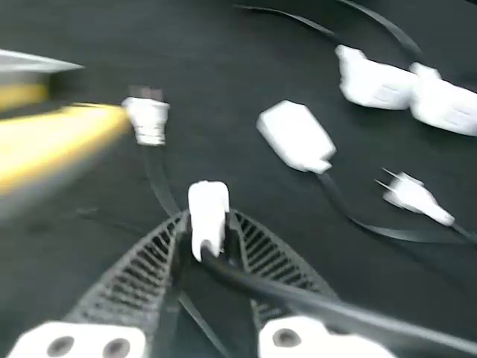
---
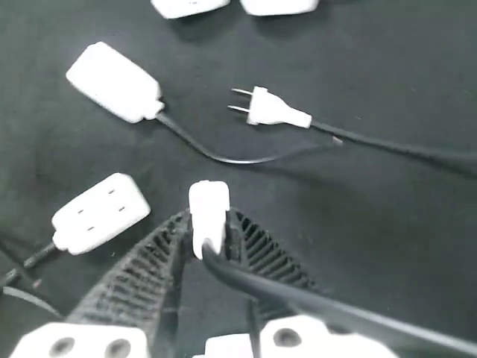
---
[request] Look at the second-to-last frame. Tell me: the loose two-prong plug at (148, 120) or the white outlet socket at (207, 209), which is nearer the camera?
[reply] the white outlet socket
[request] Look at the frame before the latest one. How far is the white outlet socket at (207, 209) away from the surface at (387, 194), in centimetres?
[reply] ~18.7 cm
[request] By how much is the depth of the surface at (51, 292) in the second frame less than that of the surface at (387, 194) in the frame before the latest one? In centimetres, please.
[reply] 5.8 cm
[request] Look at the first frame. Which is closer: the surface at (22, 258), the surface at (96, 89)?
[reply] the surface at (22, 258)
